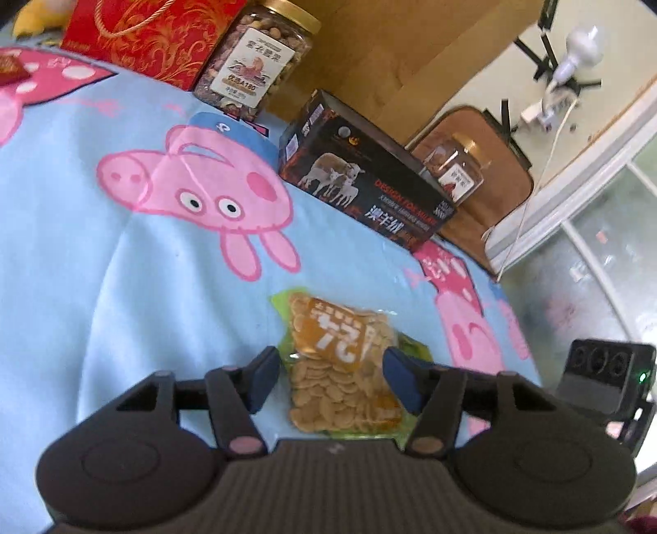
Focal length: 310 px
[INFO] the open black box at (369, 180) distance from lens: 291 mm.
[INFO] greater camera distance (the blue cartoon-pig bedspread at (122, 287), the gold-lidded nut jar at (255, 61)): The gold-lidded nut jar.
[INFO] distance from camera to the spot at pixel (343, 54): 382 mm.
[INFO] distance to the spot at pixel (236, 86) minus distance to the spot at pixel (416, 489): 232 mm.
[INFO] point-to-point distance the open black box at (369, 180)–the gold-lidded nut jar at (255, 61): 188 mm.
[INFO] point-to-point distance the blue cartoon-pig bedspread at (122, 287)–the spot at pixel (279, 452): 112 mm.
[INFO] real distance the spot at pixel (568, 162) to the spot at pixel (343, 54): 653 mm.
